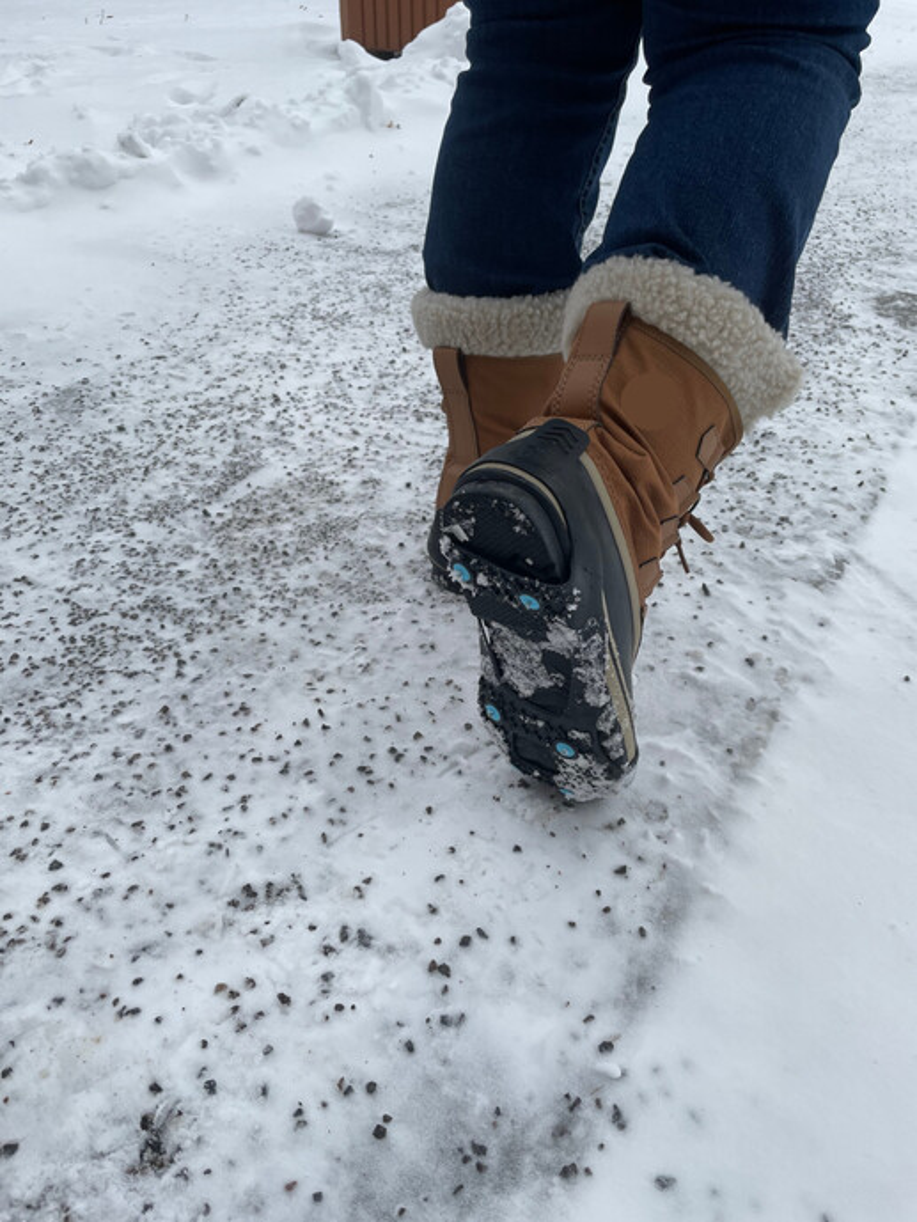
Range to the second boot seen at <584, 543>?
79.5 centimetres.

distance from camera to the boot fur cuff seen at <697, 325>?
84.1 centimetres.

What is the depth value of the point at <573, 94>?
100.5 centimetres.

So how far is the boot fur cuff seen at <697, 325> from the second boot seen at <584, 543>?
17.4 centimetres.

how far away is the point at <167, 662> from the point at <882, 818>
60.7 centimetres.

Looking at this photo, would you say the point at <167, 662> is nearer to the camera than the point at <882, 818>?
No.

depth from camera for the point at <474, 188>
103.0 centimetres.

